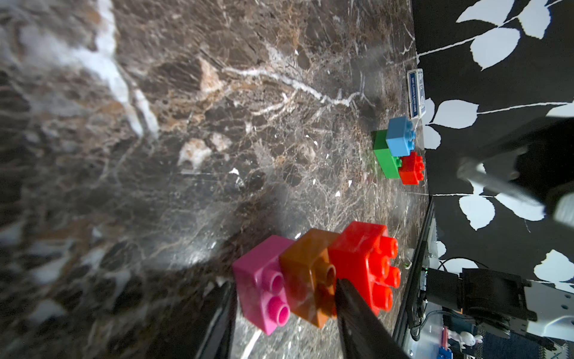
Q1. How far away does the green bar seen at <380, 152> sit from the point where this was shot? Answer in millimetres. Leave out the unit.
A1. 262

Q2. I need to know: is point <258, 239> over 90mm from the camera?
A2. yes

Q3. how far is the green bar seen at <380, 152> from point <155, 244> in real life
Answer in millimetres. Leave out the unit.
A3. 261

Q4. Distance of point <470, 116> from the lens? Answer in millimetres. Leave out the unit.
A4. 536

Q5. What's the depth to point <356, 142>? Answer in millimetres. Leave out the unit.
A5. 224

